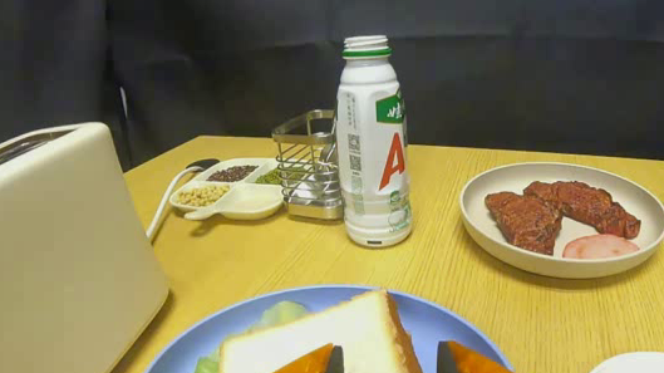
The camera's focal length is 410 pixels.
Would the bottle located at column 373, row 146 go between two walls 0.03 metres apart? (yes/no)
no

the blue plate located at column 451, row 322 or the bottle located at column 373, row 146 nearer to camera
blue plate

